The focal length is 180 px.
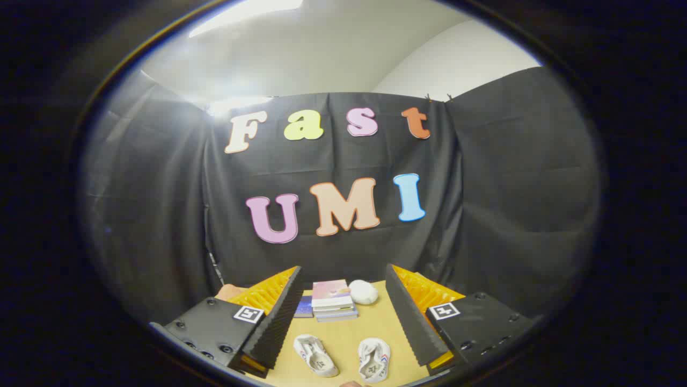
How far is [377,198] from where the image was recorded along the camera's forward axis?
0.971 m

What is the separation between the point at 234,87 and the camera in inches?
61.29

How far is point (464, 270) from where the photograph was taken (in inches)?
35.58

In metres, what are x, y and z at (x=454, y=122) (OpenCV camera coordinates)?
(0.764, -0.642, 0.988)

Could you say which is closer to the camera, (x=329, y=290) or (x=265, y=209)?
(x=329, y=290)

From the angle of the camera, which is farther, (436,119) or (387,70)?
(387,70)

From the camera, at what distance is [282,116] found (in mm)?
942

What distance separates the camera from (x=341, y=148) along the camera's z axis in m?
0.963

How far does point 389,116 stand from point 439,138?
0.383 m

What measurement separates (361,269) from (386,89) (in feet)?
8.202

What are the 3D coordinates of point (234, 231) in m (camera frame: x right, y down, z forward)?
(-0.678, 0.214, 0.874)

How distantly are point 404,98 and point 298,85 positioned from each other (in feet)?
6.141

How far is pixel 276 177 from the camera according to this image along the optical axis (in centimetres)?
92.3

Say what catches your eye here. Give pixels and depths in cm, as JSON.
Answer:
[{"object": "wooden table", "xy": [370, 325], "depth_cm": 49.5}]

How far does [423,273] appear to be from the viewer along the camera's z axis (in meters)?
0.978

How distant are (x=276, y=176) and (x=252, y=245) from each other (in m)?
0.481

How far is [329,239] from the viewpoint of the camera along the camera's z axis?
0.934 meters

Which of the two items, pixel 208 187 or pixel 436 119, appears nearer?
pixel 208 187
